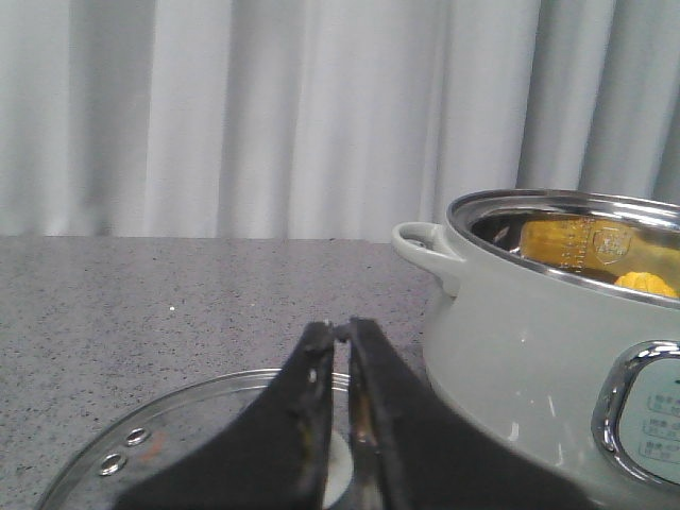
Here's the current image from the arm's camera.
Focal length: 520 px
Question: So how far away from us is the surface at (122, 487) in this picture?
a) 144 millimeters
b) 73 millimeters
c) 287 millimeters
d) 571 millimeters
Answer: c)

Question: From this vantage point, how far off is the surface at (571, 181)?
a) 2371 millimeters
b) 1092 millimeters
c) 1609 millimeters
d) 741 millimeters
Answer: d)

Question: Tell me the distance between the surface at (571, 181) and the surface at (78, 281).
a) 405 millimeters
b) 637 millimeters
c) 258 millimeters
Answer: b)

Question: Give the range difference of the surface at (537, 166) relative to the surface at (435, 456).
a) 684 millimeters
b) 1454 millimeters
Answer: a)

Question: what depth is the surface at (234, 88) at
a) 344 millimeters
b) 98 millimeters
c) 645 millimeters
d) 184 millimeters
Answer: c)

